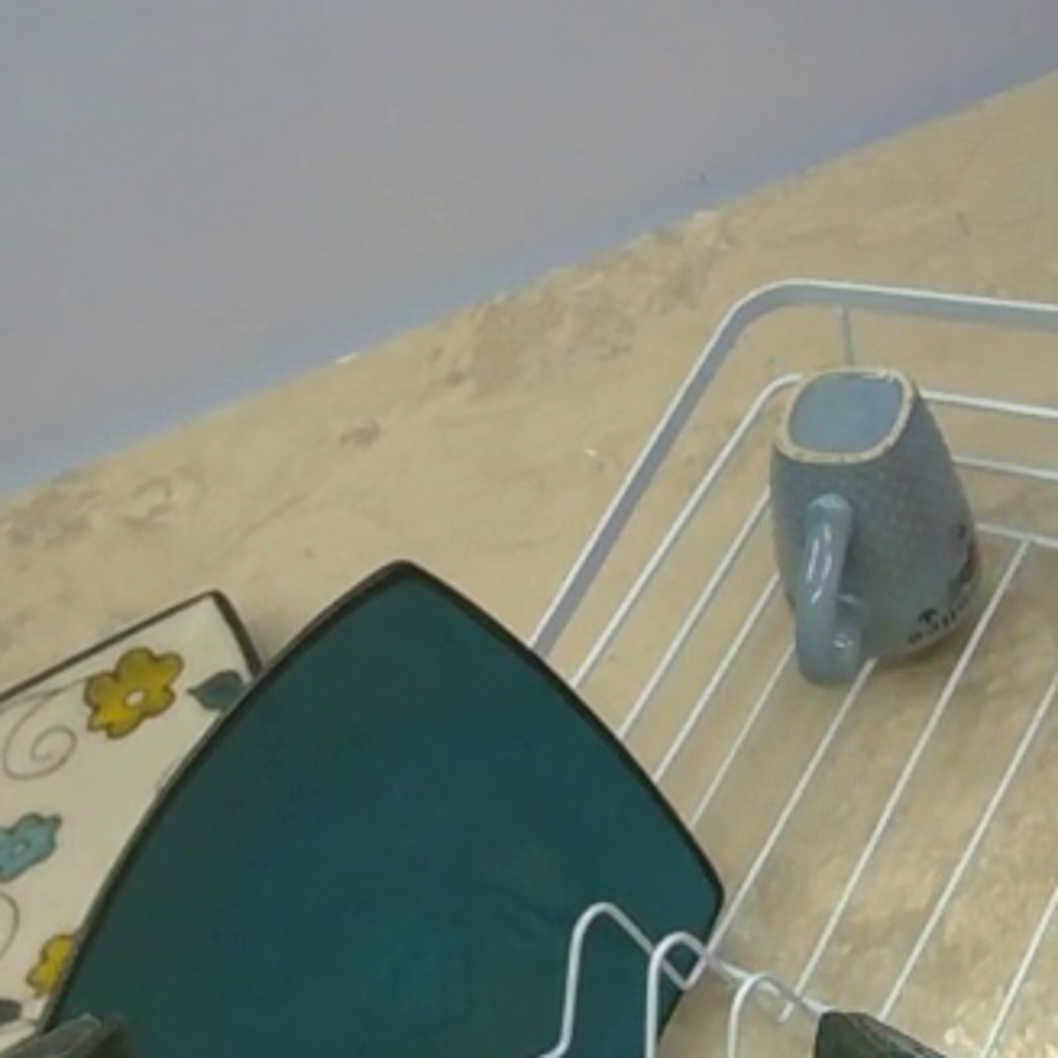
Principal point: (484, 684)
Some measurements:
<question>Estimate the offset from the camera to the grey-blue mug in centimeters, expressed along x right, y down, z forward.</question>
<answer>(12.3, -5.3, 44.4)</answer>
